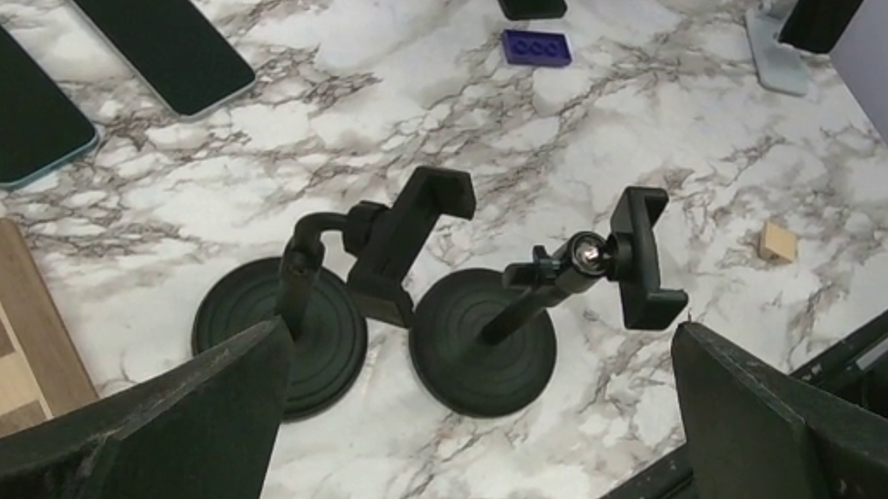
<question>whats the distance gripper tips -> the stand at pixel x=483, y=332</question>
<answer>Close to 34.1 cm.</answer>
